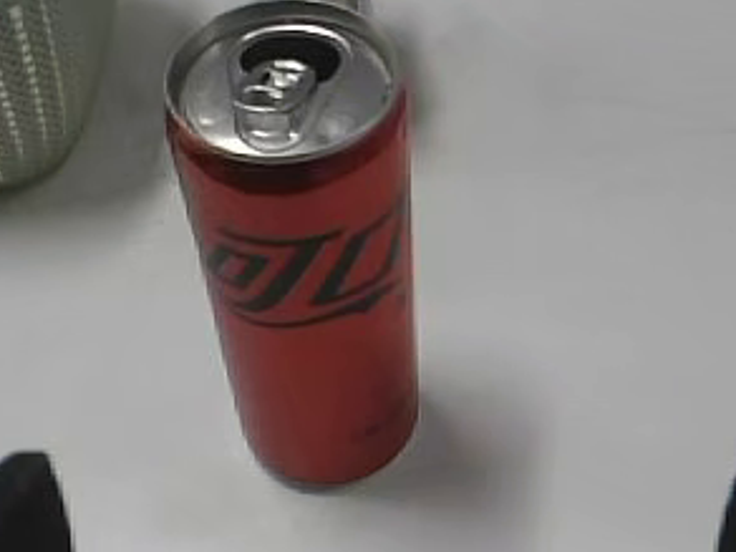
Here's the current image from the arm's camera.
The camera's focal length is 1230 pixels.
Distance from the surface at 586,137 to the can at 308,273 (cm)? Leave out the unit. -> 21.1
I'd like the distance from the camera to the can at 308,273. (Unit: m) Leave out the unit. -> 0.284
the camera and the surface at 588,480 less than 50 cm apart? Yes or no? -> yes
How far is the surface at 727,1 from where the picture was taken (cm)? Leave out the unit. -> 51.7
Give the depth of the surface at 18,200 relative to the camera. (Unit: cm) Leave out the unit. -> 45.6
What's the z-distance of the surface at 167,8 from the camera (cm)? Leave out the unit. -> 53.4
